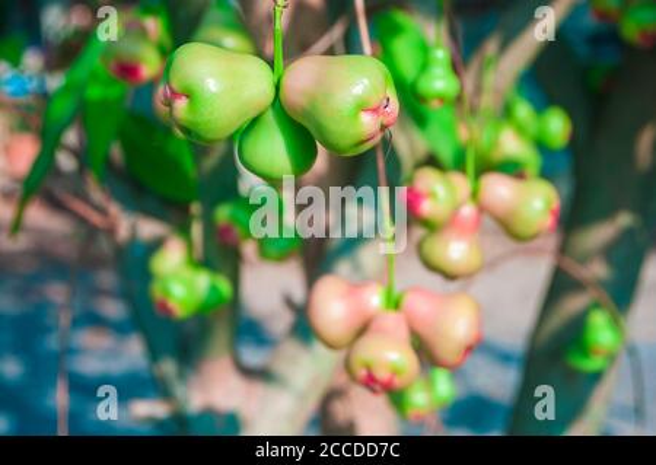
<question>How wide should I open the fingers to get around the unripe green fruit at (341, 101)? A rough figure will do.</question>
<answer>4 cm</answer>
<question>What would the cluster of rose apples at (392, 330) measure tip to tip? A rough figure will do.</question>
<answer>9 cm</answer>
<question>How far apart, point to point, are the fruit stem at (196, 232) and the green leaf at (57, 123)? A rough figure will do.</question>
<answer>16 cm</answer>
